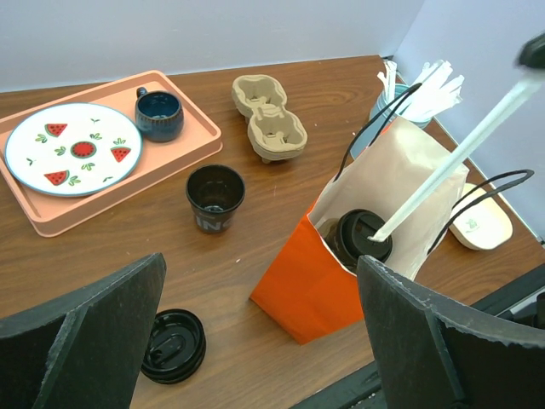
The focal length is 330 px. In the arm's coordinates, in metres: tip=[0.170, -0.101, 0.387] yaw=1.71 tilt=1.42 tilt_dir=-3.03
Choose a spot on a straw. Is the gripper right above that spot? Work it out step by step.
Straw: pixel (529, 84)
Where the gripper would land: (216, 370)
Offset right in the image ≈ 0.160 m
Offset up in the image ≈ 0.115 m
Image right, in the arm's axes = (cos(yaw), sin(yaw)) = (cos(1.71), sin(1.71)) = (-0.139, 0.990)
Image up, in the arm's axes = (-sin(yaw), cos(yaw)) = (-0.990, -0.139)
Move = offset right * image right + offset up * image up = 0.160 * (-0.139, 0.990) + 0.115 * (-0.990, -0.139) = (-0.136, 0.142) m
Goal = tip + move = (0.170, -0.101) + (-0.136, 0.142) = (0.034, 0.041) m
Distance to move = sqrt((-0.136)^2 + 0.142^2) = 0.197 m
Lined up (within 0.02 m)? 0.197 >= 0.02, so no
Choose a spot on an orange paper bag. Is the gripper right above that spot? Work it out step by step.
Orange paper bag: pixel (307, 290)
Where the gripper would land: (216, 370)
Offset right in the image ≈ 0.090 m
Offset up in the image ≈ 0.068 m
Image right, in the arm's axes = (cos(yaw), sin(yaw)) = (cos(1.71), sin(1.71)) = (-0.139, 0.990)
Image up, in the arm's axes = (-sin(yaw), cos(yaw)) = (-0.990, -0.139)
Move = offset right * image right + offset up * image up = 0.090 * (-0.139, 0.990) + 0.068 * (-0.990, -0.139) = (-0.080, 0.080) m
Goal = tip + move = (0.170, -0.101) + (-0.080, 0.080) = (0.090, -0.021) m
Distance to move = sqrt((-0.080)^2 + 0.080^2) = 0.113 m
Lined up (within 0.02 m)? 0.113 >= 0.02, so no
